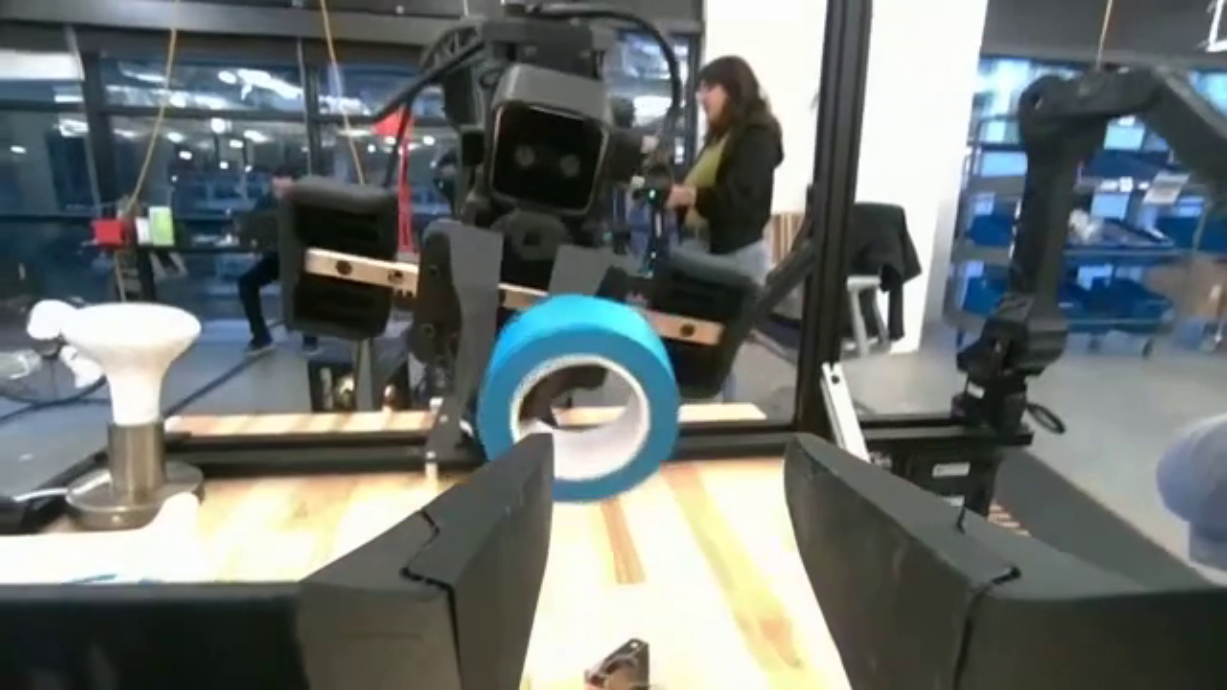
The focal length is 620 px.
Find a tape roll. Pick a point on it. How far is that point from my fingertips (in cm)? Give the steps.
Where the fingertips would meet: at (675, 459), depth ~ 11.0 cm
Tape roll: at (578, 332), depth ~ 17.3 cm
Ahead = object depth - fingertip depth = 17.3 - 11.0 = 6.3 cm
Right of the fingertips ~ -2.1 cm
Down from the fingertips ~ -2.4 cm
Distance = sqrt(ahead**2 + right**2 + down**2) = sqrt(6.3**2 + (-2.1)**2 + (-2.4)**2) = 7.1 cm
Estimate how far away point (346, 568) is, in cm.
6.0
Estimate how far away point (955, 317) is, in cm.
387.4
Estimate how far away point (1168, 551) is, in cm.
192.4
